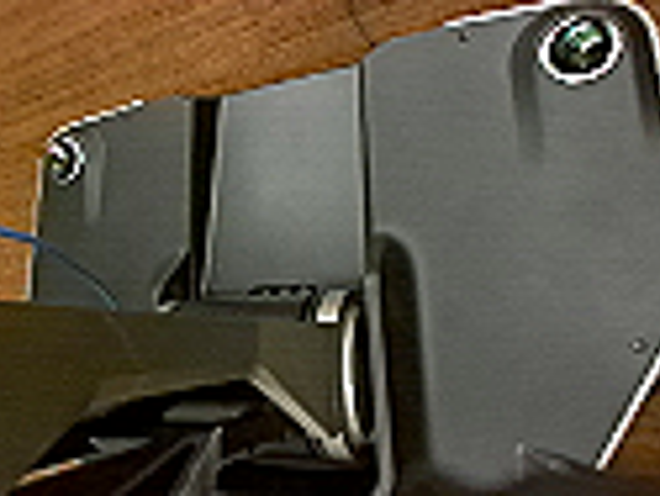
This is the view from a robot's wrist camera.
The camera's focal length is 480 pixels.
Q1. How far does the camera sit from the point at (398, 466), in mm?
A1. 377 millimeters or so.

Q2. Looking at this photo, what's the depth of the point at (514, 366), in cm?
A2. It's 38.2 centimeters away.

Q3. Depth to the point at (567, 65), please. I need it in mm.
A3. Looks like 392 millimeters.

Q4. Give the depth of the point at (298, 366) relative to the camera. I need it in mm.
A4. Around 295 millimeters.

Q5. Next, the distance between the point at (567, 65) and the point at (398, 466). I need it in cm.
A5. They're about 34.3 centimeters apart.

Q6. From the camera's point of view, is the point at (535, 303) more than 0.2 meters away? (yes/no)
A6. yes

